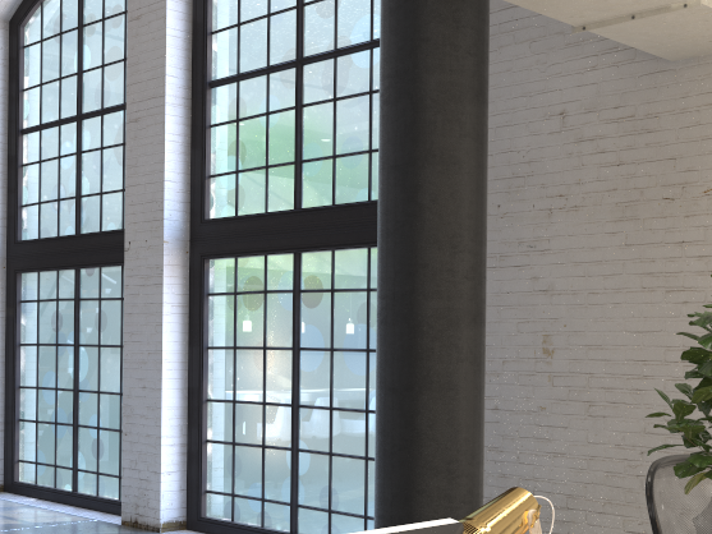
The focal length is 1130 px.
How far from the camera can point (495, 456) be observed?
6.63 m

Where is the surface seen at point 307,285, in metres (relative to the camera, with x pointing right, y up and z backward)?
(-0.36, -0.14, -8.31)

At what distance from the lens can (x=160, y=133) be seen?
9157 mm

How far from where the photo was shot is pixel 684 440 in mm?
3376

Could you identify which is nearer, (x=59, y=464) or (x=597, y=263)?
(x=597, y=263)

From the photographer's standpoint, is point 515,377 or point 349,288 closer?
point 515,377

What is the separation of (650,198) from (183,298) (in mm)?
4336

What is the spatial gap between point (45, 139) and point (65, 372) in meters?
2.29

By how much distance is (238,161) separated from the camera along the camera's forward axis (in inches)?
352

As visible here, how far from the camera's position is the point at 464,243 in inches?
209

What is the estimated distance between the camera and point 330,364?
26.5 ft

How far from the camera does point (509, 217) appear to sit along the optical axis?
6.67 metres

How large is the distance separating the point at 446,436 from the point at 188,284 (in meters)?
4.41

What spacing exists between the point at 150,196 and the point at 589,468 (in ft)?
14.9

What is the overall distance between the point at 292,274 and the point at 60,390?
11.1 ft

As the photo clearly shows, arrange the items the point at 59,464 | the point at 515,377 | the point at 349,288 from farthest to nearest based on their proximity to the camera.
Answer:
the point at 59,464 > the point at 349,288 > the point at 515,377

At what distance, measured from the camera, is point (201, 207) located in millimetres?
9153

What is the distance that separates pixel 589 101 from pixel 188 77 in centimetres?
402

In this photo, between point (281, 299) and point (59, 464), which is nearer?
point (281, 299)

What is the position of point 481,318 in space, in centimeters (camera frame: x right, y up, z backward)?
(59, -25, -538)

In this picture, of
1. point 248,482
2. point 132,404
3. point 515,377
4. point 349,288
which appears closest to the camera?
point 515,377

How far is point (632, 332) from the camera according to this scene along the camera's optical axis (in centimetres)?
606

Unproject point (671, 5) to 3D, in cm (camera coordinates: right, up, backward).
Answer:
(137, 113, -504)
